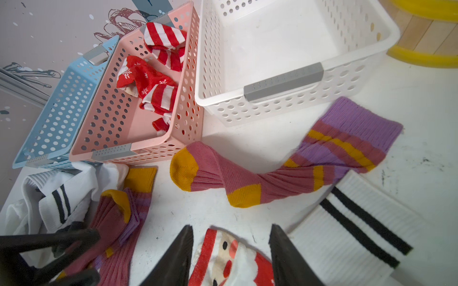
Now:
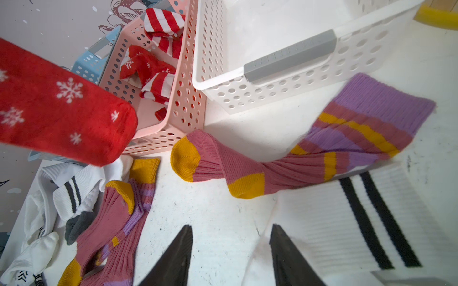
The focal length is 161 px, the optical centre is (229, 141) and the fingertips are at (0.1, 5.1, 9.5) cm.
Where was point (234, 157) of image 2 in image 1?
[233, 169]
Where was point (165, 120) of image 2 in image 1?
[168, 132]
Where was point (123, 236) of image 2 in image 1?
[118, 246]
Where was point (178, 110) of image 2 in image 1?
[179, 123]
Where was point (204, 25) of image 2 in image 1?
[204, 44]
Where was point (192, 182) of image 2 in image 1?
[189, 192]
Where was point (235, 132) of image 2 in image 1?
[232, 144]
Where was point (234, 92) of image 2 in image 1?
[233, 109]
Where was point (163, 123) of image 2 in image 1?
[166, 136]
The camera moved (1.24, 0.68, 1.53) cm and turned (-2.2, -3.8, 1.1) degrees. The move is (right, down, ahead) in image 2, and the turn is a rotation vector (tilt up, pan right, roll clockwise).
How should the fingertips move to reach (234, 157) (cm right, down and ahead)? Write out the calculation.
Same point in image 1: (233, 169)
Lens distortion: small
Without the rotation = (233, 169) rotated by (2.2, 3.8, -1.1) degrees = (244, 163)
Disparity in x = 244 − 234 = 10 px
Pixels from centre = 244 − 229 = 15 px
Depth = (focal length × move right − pixels from centre × move ahead) / disparity = (161 × 1.24 − 15 × 1.53) / 10 = (199.64 − 22.95) / 10 = 176.69 / 10 = 17.7 cm
Right of the camera = (x − centre x) × depth / focal length = (234 − 229) × 17.7 / 161 = 0.5 cm
Down from the camera = (y − centre y) × depth / focal length = (157 − 141) × 17.7 / 161 = 1.8 cm
From the fingertips = (right, down, depth) − fingertips = (0.5, 1.8, 17.7) − (0.1, 5.1, 9.5) = (0.4, -3.3, 8.2) cm
If I closed now, would that point be between the fingertips? no
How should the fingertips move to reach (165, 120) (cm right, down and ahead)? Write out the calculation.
Same point in image 1: (168, 132)
Lens distortion: small
Without the rotation = (168, 132) rotated by (2.2, 3.8, -1.1) degrees = (180, 127)
Disparity in x = 180 − 165 = 15 px
Pixels from centre = 180 − 229 = -49 px
Depth = (focal length × move right − pixels from centre × move ahead) / disparity = (161 × 1.24 − (-49) × 1.53) / 15 = (199.64 − (-74.97)) / 15 = 274.61 / 15 = 18.3 cm
Right of the camera = (x − centre x) × depth / focal length = (165 − 229) × 18.3 / 161 = -7.3 cm
Down from the camera = (y − centre y) × depth / focal length = (120 − 141) × 18.3 / 161 = -2.4 cm
From the fingertips = (right, down, depth) − fingertips = (-7.3, -2.4, 18.3) − (0.1, 5.1, 9.5) = (-7.4, -7.5, 8.8) cm
If I closed now, would that point be between the fingertips? no
